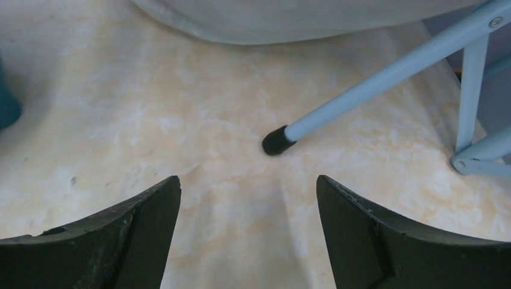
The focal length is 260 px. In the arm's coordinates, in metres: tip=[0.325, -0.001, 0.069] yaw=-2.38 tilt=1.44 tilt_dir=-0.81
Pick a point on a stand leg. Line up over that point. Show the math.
Stand leg: pixel (361, 90)
Going straight down, the gripper lands at: (244, 214)
Error right in the picture ~ 0.070 m
Error up in the picture ~ 0.056 m
Picture right, in the arm's axes = (cos(yaw), sin(yaw)) = (cos(-2.38), sin(-2.38)) = (-0.724, -0.690)
Picture up, in the arm's axes = (-sin(yaw), cos(yaw)) = (0.690, -0.724)
Move = error right * picture right + error up * picture up = 0.070 * (-0.724, -0.690) + 0.056 * (0.690, -0.724) = (-0.012, -0.089) m
Target = tip + move = (0.325, -0.001) + (-0.012, -0.089) = (0.313, -0.090) m
Length of the move = sqrt((-0.012)**2 + (-0.089)**2) = 0.090 m
Lined up before the move (within 0.02 m)? 0.090 >= 0.02, so no
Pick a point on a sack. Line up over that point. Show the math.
Sack: pixel (301, 18)
Going straight down, the gripper lands at: (244, 214)
Error right in the picture ~ 0.036 m
Error up in the picture ~ 0.122 m
Picture right, in the arm's axes = (cos(yaw), sin(yaw)) = (cos(-2.38), sin(-2.38)) = (-0.724, -0.690)
Picture up, in the arm's axes = (-sin(yaw), cos(yaw)) = (0.690, -0.724)
Move = error right * picture right + error up * picture up = 0.036 * (-0.724, -0.690) + 0.122 * (0.690, -0.724) = (0.058, -0.113) m
Target = tip + move = (0.325, -0.001) + (0.058, -0.113) = (0.383, -0.114) m
Length of the move = sqrt(0.058**2 + (-0.113)**2) = 0.127 m
Lined up before the move (within 0.02 m)? 0.127 >= 0.02, so no
